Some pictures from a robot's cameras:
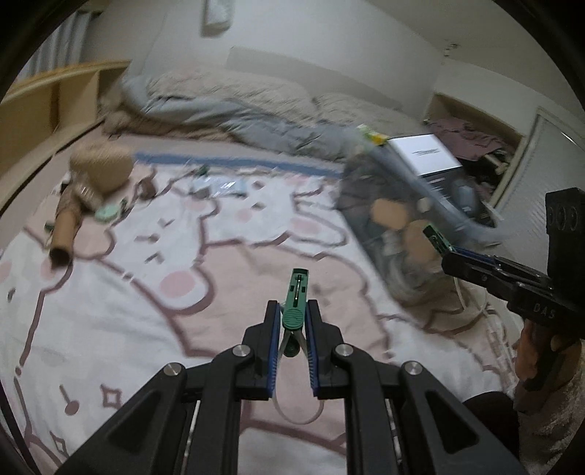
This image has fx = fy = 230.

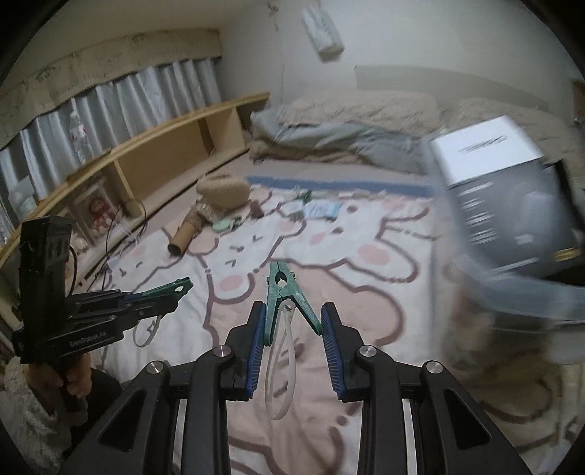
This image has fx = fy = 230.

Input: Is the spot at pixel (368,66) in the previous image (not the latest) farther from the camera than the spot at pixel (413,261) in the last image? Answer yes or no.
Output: yes
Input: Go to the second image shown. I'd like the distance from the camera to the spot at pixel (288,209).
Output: approx. 578 millimeters
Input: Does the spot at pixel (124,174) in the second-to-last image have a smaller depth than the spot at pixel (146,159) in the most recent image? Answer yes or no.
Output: yes
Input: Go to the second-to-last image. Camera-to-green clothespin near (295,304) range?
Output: approx. 112 millimeters
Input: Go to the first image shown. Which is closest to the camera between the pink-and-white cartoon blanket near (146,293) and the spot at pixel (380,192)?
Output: the pink-and-white cartoon blanket near (146,293)
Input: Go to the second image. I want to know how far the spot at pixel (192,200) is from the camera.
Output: approx. 743 millimeters
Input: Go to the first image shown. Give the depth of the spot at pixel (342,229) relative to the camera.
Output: approx. 467 millimeters
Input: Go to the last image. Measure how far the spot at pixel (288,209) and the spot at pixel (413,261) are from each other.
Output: approx. 339 millimeters
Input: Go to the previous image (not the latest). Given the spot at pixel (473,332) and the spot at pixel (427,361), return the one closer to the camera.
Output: the spot at pixel (427,361)
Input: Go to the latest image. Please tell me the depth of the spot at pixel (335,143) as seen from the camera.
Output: approx. 777 millimeters
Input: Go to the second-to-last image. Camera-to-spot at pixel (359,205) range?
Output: approx. 445 millimeters
